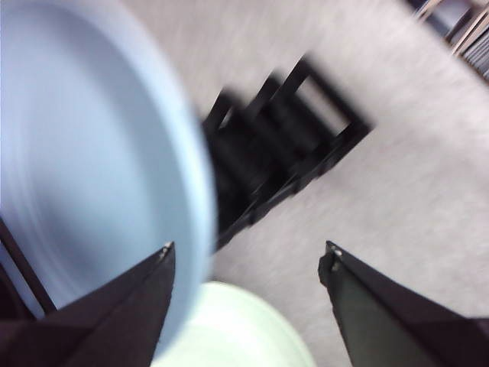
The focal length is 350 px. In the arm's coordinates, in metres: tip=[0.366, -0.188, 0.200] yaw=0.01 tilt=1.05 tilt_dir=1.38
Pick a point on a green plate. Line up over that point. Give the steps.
Green plate: at (233, 329)
Spot straight below the gripper: (172, 357)
Gap right in the image ≈ 0.047 m
Gap up in the image ≈ 0.023 m
Image right, in the arm's axes = (cos(yaw), sin(yaw)) = (cos(0.01), sin(0.01)) = (1.000, 0.010)
Image up, in the arm's axes = (-sin(yaw), cos(yaw)) = (-0.010, 1.000)
Move = gap right × image right + gap up × image up = 0.047 × (1.000, 0.010) + 0.023 × (-0.010, 1.000) = (0.047, 0.023) m
Goal = tip + move = (0.366, -0.188) + (0.047, 0.023) = (0.413, -0.165) m
Length of the move = √(0.047² + 0.023²) = 0.052 m
Lined up already (within 0.02 m)? 0.052 ≥ 0.02, so no
